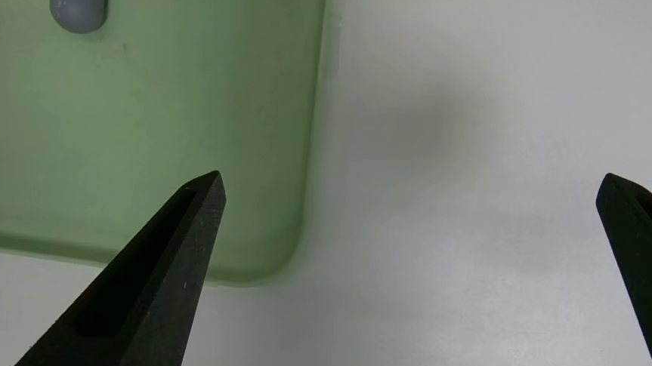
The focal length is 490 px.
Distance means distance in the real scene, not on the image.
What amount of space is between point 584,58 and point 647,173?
0.066 m

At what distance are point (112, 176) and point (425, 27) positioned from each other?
183 millimetres

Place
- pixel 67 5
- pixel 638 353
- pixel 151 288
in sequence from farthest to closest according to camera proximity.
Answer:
1. pixel 67 5
2. pixel 638 353
3. pixel 151 288

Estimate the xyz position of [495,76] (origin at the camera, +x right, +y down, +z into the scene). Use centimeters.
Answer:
(8.7, -5.4, 24.7)

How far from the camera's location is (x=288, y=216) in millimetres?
260

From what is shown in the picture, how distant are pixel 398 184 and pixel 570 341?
0.391 ft

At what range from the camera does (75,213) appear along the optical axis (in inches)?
10.88

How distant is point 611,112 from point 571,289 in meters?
0.091

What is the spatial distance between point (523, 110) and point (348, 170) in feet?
0.309

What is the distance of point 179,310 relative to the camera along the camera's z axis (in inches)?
3.91

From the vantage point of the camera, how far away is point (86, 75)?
277mm

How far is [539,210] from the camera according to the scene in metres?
0.242

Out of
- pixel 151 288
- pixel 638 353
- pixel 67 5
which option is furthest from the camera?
pixel 67 5

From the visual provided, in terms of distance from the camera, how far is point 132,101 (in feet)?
0.895

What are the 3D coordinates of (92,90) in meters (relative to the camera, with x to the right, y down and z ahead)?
(-0.124, -0.049, 0.276)

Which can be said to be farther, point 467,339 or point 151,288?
point 467,339

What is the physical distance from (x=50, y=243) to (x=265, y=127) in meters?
0.135

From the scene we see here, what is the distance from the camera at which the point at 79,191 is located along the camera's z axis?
0.276 metres

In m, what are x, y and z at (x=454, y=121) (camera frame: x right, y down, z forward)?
(0.066, -0.032, 0.250)

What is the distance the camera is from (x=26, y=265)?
0.930 ft

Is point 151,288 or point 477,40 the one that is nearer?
point 151,288

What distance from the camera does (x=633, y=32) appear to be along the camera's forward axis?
238mm
